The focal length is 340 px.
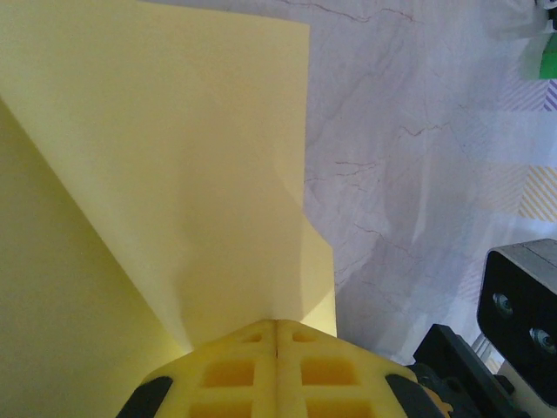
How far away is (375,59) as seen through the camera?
129 millimetres

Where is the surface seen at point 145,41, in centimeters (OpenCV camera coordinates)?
(-2.4, -3.2, 6.4)

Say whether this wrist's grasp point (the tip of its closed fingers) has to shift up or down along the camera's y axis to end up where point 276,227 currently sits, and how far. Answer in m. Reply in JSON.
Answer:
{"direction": "up", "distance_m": 0.030}

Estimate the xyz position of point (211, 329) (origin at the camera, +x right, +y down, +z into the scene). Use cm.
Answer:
(-1.7, 3.2, 9.1)

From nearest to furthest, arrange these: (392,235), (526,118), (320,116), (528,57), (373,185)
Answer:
(320,116), (373,185), (392,235), (528,57), (526,118)

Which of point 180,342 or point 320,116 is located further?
point 320,116

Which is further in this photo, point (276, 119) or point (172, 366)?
point (276, 119)

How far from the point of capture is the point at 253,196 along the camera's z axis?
93mm

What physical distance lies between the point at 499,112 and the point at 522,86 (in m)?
0.09

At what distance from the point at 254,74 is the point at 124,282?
0.189 ft

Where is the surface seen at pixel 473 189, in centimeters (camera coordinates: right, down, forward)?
(16.5, -1.7, 28.0)

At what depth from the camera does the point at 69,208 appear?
6.2cm

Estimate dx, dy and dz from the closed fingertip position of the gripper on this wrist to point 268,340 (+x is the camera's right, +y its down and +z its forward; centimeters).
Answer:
(-0.2, -0.5, -1.5)

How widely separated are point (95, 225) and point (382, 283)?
0.15 m

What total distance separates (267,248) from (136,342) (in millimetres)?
42

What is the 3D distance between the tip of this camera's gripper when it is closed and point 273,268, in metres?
0.02

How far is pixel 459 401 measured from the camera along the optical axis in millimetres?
137

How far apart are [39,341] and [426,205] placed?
198mm

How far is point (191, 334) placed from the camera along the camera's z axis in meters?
0.09

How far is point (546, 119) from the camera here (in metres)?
0.55

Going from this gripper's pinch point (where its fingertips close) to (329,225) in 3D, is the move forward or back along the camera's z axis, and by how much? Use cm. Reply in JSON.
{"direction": "forward", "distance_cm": 3.6}

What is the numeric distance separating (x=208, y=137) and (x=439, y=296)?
0.26 meters

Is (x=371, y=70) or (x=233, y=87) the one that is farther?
(x=371, y=70)

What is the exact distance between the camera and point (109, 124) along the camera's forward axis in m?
0.06

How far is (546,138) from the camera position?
54.8cm

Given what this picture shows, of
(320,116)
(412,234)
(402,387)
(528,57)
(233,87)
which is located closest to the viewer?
(402,387)

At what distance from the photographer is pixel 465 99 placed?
21.9cm
